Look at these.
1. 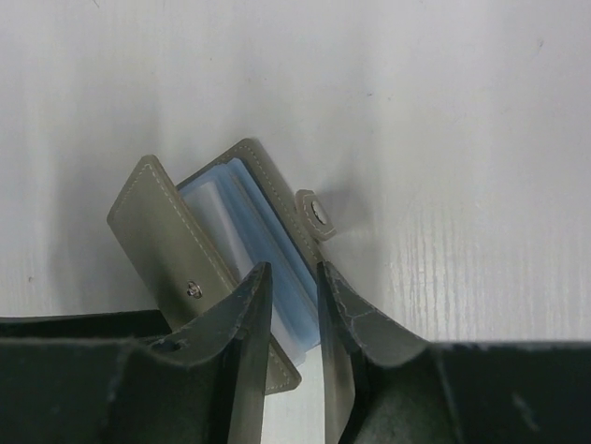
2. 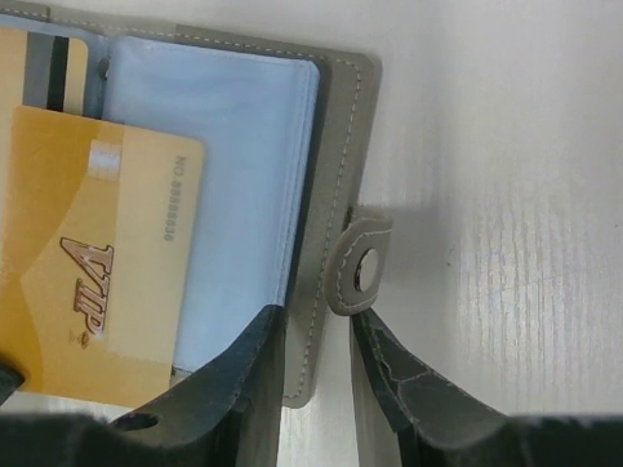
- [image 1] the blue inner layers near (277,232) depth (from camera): 17 cm
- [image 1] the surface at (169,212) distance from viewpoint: 16 cm
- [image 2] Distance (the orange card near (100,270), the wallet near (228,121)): 6 cm
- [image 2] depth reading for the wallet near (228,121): 15 cm
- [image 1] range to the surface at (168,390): 5 cm
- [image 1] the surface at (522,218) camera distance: 18 cm
